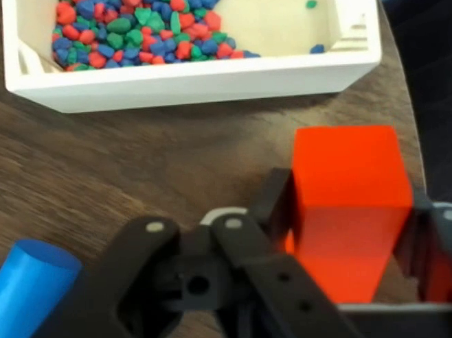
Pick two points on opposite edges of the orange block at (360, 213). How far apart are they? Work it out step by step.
Actual size: about 3.2 cm
Opposite edges: (297, 211), (407, 216)
Size in pixels = sqrt((407 - 297)^2 + (216 - 211)^2) = 110 px
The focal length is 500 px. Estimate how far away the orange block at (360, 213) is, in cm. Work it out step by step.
Distance = focal length * actual size / size in pixels = 500 * 3.2 / 110 = 14.5 cm
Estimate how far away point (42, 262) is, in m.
0.20
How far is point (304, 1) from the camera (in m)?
0.24
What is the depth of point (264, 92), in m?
0.22
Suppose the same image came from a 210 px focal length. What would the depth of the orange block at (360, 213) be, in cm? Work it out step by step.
Distance = focal length * actual size / size in pixels = 210 * 3.2 / 110 = 6.1 cm
